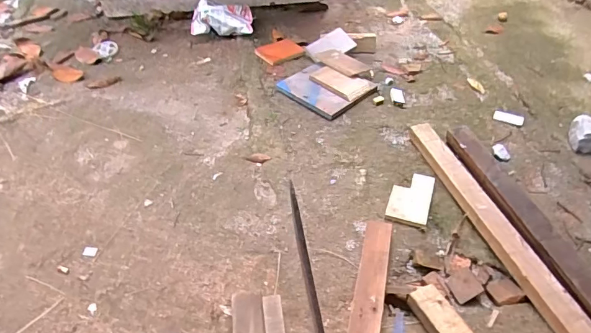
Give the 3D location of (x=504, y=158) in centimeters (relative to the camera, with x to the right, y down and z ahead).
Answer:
(58.5, -2.2, 120.8)

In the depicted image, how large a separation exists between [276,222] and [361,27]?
3.609 ft

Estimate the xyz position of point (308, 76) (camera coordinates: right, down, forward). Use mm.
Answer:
(46, -308, 1482)

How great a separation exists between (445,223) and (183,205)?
66.9cm

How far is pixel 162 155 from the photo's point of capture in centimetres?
128.0

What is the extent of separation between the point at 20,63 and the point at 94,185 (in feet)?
2.497

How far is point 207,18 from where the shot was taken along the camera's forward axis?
168.4 centimetres

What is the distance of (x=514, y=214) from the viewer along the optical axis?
102.6cm

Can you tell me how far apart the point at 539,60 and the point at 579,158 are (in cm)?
50.9

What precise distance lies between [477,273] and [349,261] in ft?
0.955

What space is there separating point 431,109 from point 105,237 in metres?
1.028

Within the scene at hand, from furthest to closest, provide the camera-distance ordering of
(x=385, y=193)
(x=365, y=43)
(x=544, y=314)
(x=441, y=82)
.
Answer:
(x=365, y=43)
(x=441, y=82)
(x=385, y=193)
(x=544, y=314)

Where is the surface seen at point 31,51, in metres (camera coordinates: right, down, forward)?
(-1.034, -0.452, 1.693)

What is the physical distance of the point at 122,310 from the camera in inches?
36.26

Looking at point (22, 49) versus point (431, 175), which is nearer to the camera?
point (431, 175)

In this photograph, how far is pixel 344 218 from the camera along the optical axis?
1.083m

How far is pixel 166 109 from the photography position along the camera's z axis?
144.4cm

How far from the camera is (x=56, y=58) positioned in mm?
1664

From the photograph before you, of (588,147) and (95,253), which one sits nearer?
(95,253)

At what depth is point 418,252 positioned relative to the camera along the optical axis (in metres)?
1.008

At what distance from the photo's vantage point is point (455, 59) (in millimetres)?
1599

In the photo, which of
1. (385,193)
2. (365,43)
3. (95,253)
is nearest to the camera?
(95,253)

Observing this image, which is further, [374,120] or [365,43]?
[365,43]
